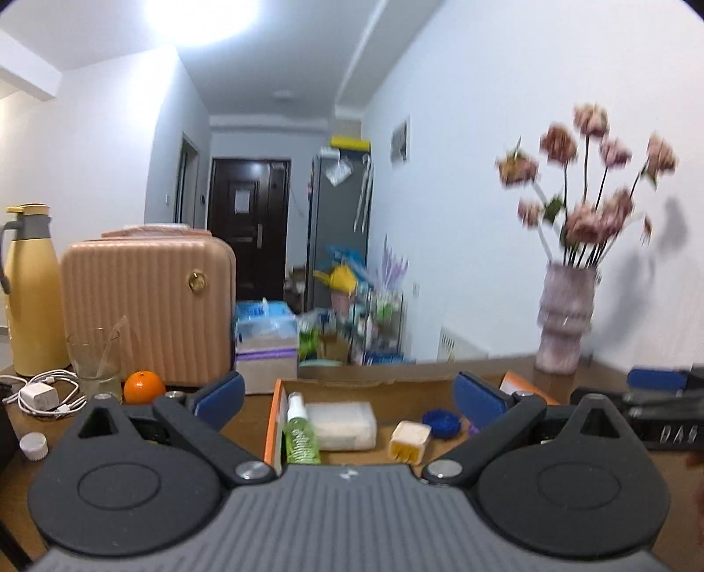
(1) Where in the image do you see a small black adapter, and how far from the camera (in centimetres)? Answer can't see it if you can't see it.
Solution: can't see it
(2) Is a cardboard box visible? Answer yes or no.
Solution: Yes
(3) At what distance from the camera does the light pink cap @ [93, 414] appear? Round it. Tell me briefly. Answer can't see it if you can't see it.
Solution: can't see it
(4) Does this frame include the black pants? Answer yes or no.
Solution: No
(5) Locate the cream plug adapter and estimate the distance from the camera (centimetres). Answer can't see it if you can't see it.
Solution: [408, 441], 34 cm
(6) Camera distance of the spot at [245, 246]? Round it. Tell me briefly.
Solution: Close to 459 cm.
